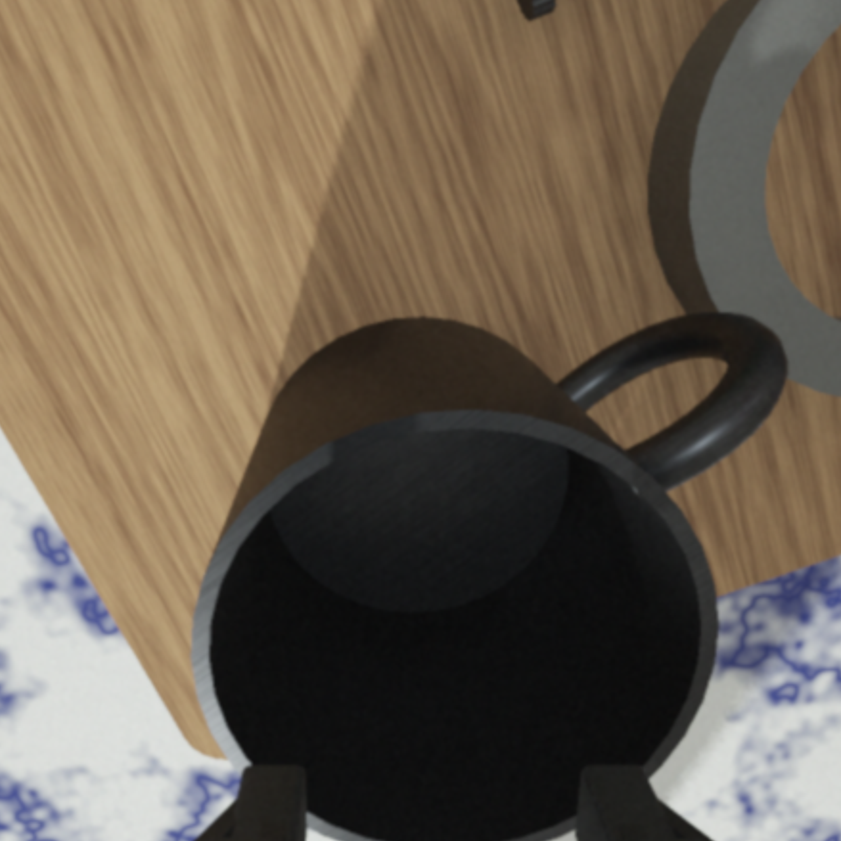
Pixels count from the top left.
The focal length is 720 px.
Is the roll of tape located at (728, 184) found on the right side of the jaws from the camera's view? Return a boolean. True
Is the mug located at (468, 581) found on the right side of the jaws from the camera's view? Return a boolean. True
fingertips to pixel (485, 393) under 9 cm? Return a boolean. True
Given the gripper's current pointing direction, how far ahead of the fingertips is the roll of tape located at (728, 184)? 8.8 cm
